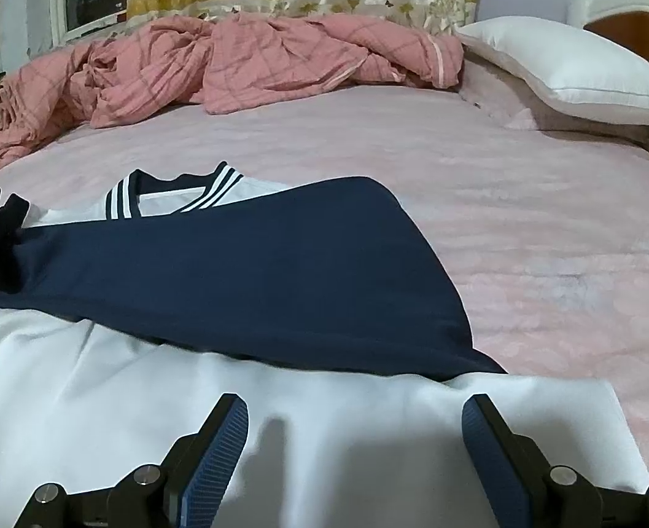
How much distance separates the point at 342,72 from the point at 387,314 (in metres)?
0.919

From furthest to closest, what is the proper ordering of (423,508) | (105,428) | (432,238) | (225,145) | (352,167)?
(225,145)
(352,167)
(432,238)
(105,428)
(423,508)

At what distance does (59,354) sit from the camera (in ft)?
0.595

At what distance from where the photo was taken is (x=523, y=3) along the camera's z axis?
962mm

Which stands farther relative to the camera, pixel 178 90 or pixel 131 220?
pixel 178 90

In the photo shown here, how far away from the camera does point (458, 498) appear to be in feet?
0.323

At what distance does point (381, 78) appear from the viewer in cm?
97.9

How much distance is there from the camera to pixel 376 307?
7.89 inches

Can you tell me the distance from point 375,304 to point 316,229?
8.7cm

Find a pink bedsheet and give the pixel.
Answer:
(570,229)

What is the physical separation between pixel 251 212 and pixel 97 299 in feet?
0.450

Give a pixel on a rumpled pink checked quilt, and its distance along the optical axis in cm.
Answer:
(209,69), 92.2 cm

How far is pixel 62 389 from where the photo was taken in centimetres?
16.3

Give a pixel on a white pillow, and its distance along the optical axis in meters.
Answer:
(577, 69), 0.512 meters

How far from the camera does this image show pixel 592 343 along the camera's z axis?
0.193 m

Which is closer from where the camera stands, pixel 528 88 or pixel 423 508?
pixel 423 508

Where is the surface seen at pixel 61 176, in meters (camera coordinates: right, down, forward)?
(-0.502, -0.178, 0.580)

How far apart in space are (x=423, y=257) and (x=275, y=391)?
13.2cm

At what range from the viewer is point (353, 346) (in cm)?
16.1

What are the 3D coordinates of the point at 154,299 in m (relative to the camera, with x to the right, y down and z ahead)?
(-0.108, 0.020, 0.223)
